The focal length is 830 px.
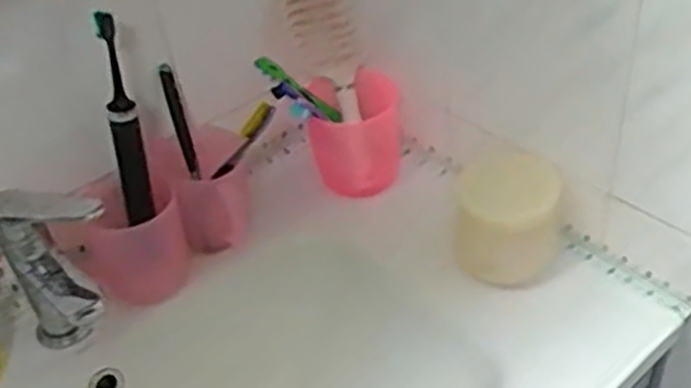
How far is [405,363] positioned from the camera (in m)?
0.819

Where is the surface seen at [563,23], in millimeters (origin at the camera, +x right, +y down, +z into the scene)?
(187, -147, 705)

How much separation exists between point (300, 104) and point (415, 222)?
0.187 metres

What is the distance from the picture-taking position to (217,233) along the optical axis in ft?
2.681

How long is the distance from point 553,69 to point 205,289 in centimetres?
39.8

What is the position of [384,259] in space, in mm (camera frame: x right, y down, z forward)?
(41, 69, 878)

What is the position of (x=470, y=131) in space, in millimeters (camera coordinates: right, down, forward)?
(132, -66, 868)

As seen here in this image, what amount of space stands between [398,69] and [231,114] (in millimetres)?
185

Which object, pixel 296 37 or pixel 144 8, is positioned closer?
pixel 144 8

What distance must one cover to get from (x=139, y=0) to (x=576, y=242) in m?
0.464

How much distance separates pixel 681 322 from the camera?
28.40 inches

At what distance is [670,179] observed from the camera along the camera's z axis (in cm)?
67.3

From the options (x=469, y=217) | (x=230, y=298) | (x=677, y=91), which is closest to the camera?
(x=677, y=91)

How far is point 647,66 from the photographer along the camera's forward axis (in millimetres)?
645

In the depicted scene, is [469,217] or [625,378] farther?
[469,217]

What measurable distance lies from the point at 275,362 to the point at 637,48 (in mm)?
464

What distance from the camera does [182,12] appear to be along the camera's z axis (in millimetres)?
830

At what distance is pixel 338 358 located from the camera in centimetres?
85.8

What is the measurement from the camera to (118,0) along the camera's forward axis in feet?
2.430

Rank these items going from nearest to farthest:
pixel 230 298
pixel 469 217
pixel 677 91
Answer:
pixel 677 91
pixel 469 217
pixel 230 298

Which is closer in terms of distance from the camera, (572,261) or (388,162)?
(572,261)

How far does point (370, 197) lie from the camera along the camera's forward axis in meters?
0.901

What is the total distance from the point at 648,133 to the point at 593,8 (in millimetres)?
112
